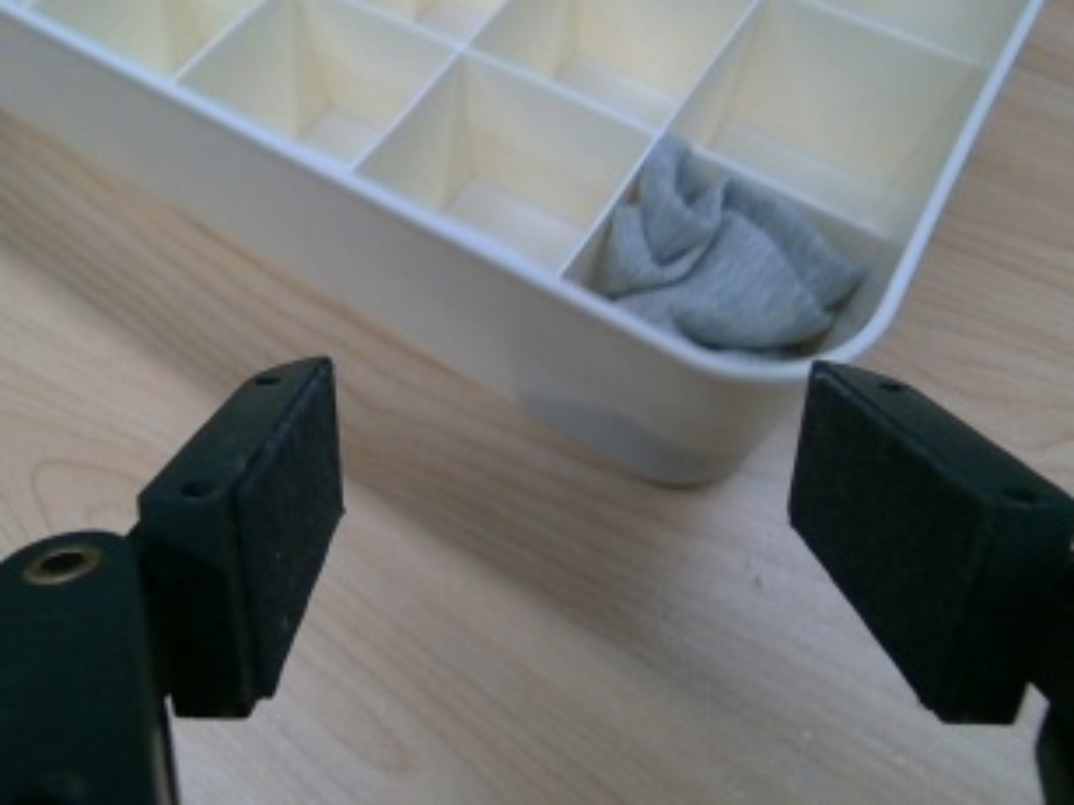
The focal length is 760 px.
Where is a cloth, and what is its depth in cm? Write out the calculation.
Position in the image: (722, 267)
Endpoints: (624, 207), (825, 327)
Span in the image = √((825 - 624)² + (327 - 207)²) = 234 px
Actual span ≈ 5.6 cm
Depth = focal length · actual span / span in the image = 760 · 5.6 / 234 = 18.2 cm
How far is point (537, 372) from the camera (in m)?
0.169
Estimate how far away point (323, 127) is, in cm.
25.0
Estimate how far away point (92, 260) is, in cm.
23.1
